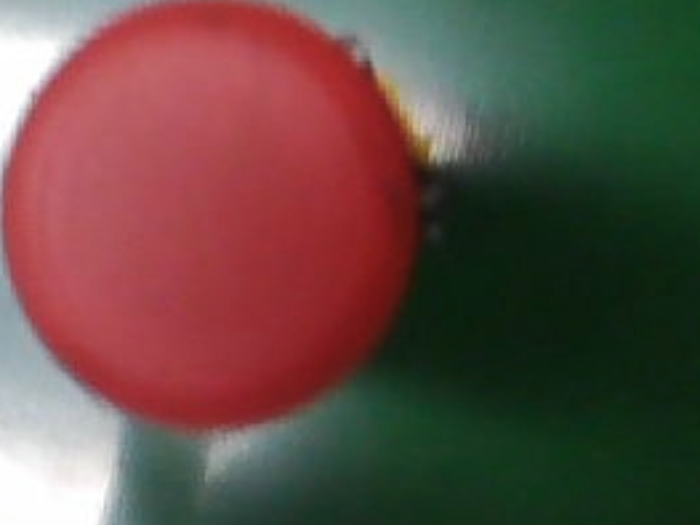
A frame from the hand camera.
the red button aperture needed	3.0cm
